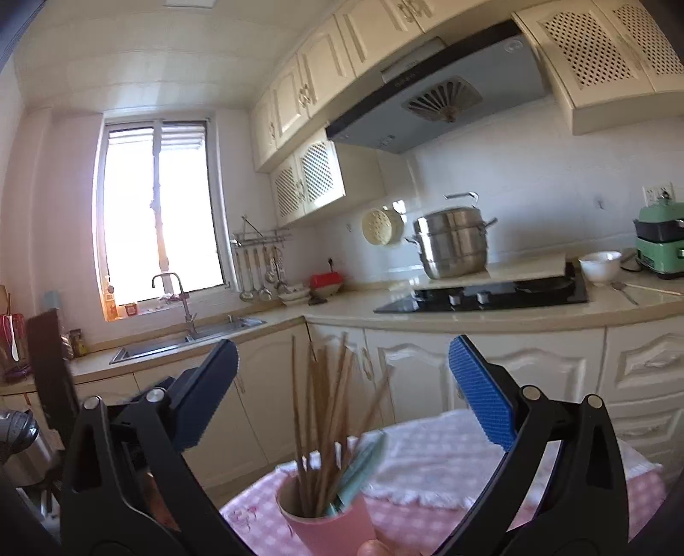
Q1. Can you see whether the spot at pixel (501, 391) or the spot at pixel (281, 173) is farther from the camera? Reply in plain English.
A1. That's the spot at pixel (281, 173).

Q2. Say the depth of the spot at pixel (508, 197). Reply in plain English.
A2. 0.97 m from the camera.

Q3. Which is closest to the camera between the spot at pixel (163, 325) and the spot at pixel (320, 262)? Reply in plain English.
A3. The spot at pixel (163, 325), by the look of it.

Q4. what is distance of the spot at pixel (153, 140) to the camera
Reply in plain English.
A4. 1.38 m.

Q5. I want to know how far the spot at pixel (153, 140) is from the spot at pixel (281, 173). Reply in plain English.
A5. I get 1.03 m.

